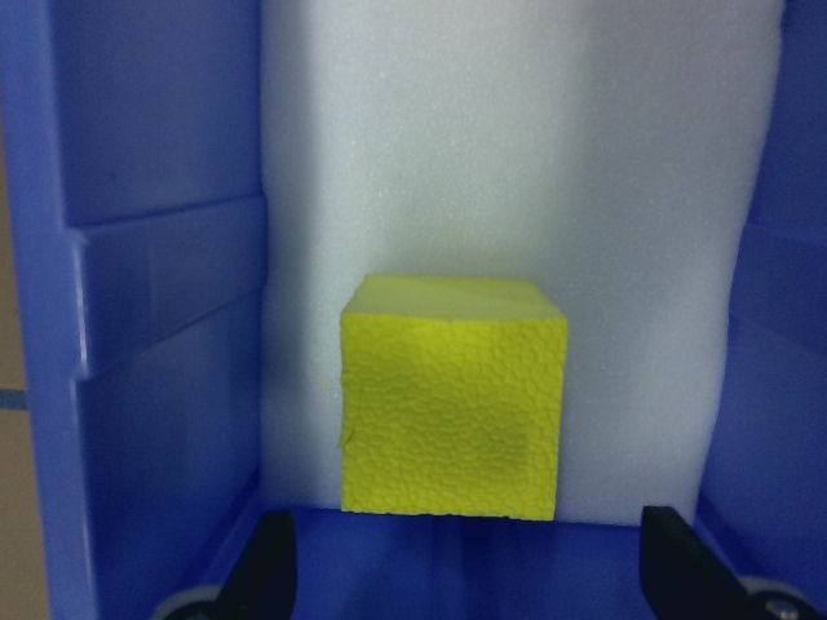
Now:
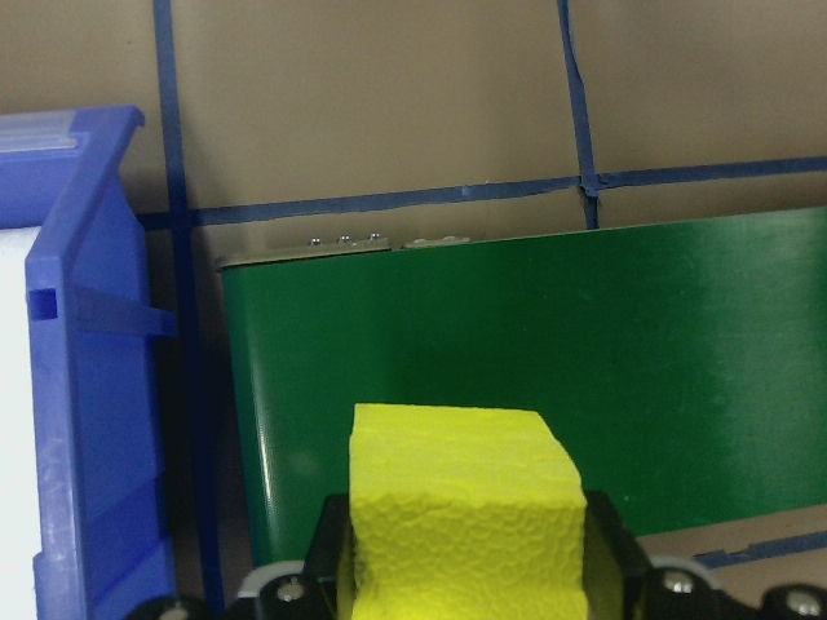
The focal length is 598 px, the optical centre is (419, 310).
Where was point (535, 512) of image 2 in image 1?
moved
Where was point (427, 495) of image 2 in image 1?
moved
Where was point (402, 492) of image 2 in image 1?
moved
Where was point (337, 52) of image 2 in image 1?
out of view
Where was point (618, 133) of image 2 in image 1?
out of view
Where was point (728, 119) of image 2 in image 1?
out of view
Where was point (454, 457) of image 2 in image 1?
moved
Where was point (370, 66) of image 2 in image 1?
out of view
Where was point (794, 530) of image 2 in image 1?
out of view
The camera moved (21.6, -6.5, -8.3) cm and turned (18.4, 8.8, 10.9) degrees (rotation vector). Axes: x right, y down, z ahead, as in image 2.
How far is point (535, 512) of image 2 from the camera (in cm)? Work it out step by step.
Same point in image 1: it moved, so can't triangulate
Depth by eye ≈ 14.5 cm
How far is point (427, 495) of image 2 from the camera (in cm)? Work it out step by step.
Same point in image 1: it moved, so can't triangulate
Depth by eye ≈ 14.6 cm
